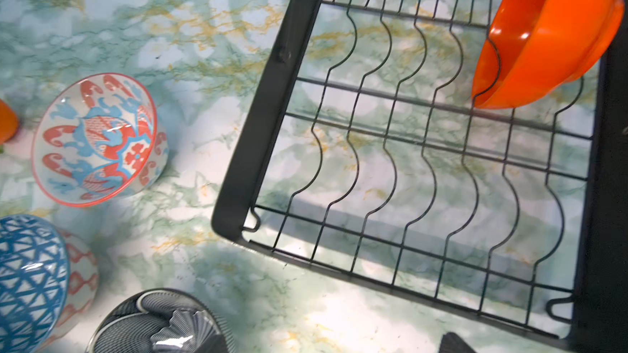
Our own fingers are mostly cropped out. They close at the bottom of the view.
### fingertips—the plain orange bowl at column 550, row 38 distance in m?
0.216 m

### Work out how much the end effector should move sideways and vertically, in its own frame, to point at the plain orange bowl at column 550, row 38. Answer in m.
right by 0.140 m / up by 0.112 m

